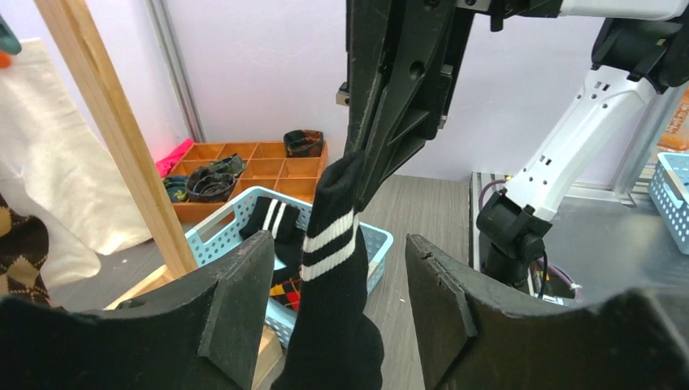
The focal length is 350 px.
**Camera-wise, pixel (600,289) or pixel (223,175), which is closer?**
Pixel (600,289) sits closer.

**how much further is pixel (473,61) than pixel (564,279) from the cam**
138 mm more distance.

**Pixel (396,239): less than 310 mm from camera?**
No

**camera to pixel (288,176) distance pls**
I'd say 801 mm.

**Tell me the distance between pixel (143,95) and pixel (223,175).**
roughly 278 mm

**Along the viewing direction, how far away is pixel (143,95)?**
It's about 788 mm away.

